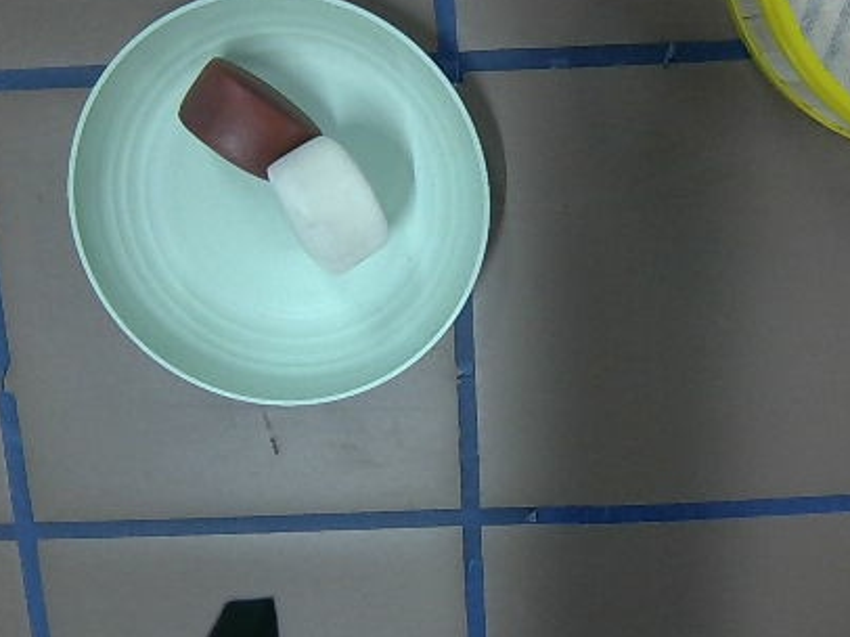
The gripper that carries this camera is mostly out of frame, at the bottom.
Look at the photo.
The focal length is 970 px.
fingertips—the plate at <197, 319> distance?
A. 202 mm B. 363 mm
B. 363 mm

